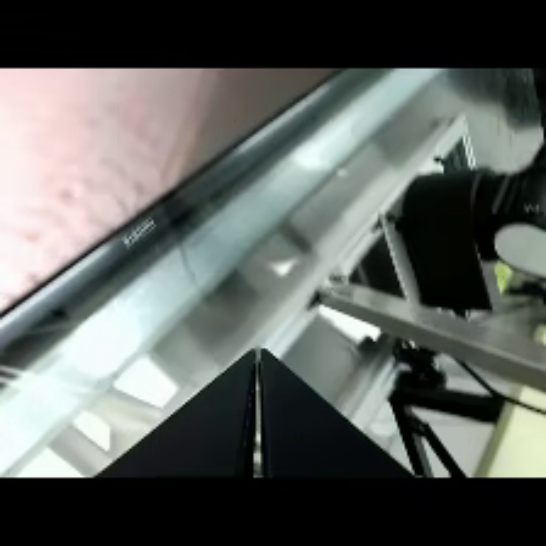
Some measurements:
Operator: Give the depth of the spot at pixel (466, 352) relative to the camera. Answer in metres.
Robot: Approximately 0.365 metres.
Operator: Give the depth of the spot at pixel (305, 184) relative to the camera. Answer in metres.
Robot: Approximately 0.506 metres.
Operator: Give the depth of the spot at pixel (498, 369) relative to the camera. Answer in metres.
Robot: Approximately 0.346 metres.
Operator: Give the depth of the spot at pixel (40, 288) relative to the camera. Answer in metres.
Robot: Approximately 0.339 metres.
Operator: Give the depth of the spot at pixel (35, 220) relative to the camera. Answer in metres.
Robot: Approximately 0.335 metres.
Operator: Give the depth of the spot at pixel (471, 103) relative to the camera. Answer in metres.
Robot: Approximately 0.778 metres.
